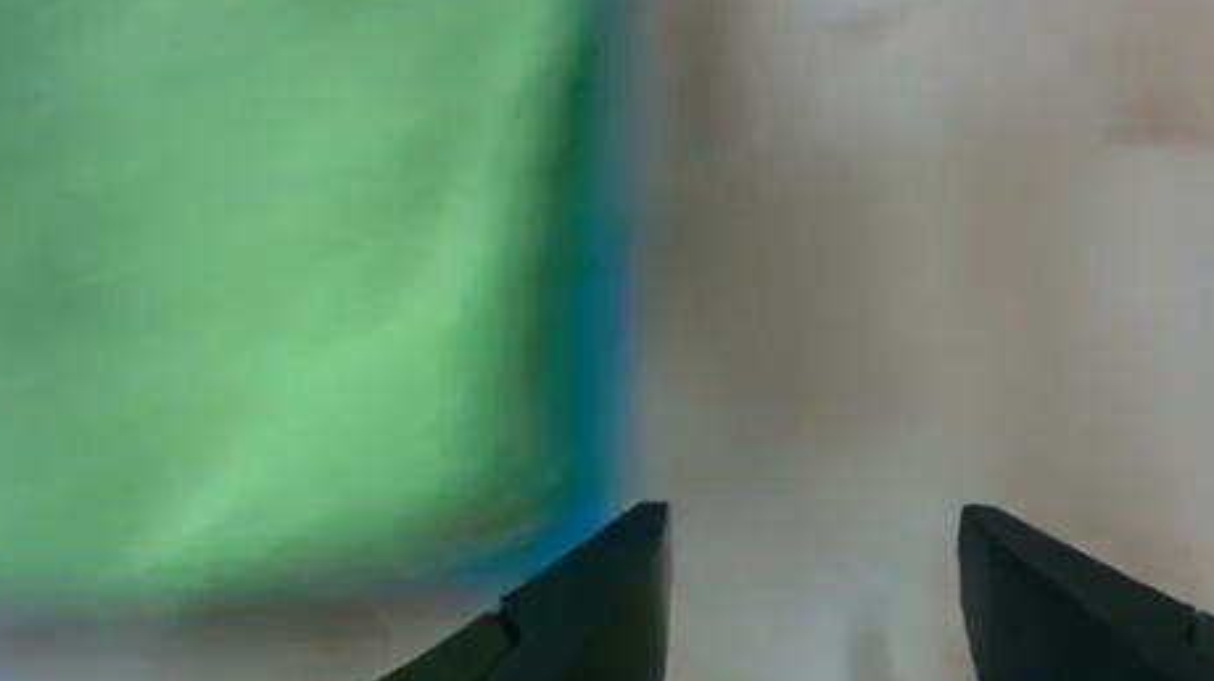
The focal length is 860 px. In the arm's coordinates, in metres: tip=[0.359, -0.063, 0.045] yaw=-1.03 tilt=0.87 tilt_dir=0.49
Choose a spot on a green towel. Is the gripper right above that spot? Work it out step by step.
Green towel: at (170, 265)
Spot straight below the gripper: (784, 625)
Error right in the picture ~ -0.113 m
Error up in the picture ~ 0.060 m
Picture right, in the arm's axes = (cos(yaw), sin(yaw)) = (cos(-1.03), sin(-1.03)) = (0.515, -0.857)
Picture up, in the arm's axes = (-sin(yaw), cos(yaw)) = (0.857, 0.515)
Move = error right * picture right + error up * picture up = -0.113 * (0.515, -0.857) + 0.060 * (0.857, 0.515) = (-0.007, 0.128) m
Goal = tip + move = (0.359, -0.063) + (-0.007, 0.128) = (0.352, 0.065) m
Distance to move = sqrt((-0.007)**2 + 0.128**2) = 0.128 m
Lined up (within 0.02 m)? 0.128 >= 0.02, so no
